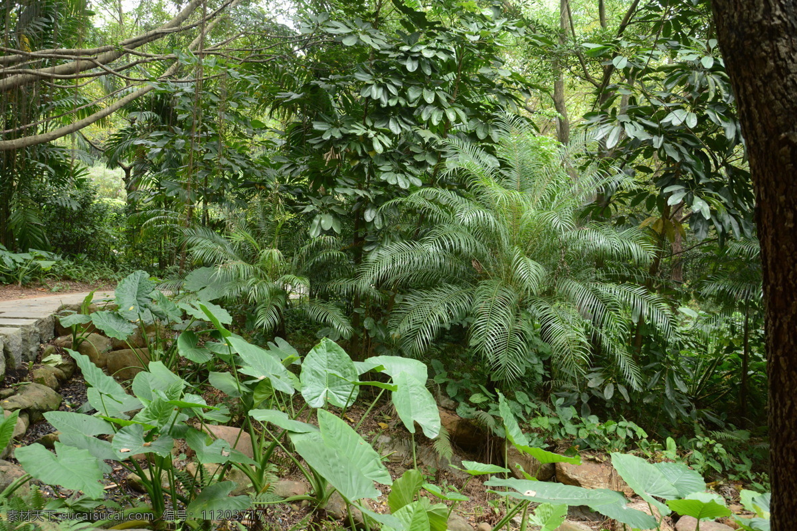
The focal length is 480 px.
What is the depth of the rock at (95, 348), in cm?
311.3
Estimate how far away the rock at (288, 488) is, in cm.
208.6
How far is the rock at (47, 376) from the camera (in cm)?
274.0
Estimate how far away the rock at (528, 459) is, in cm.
324.4
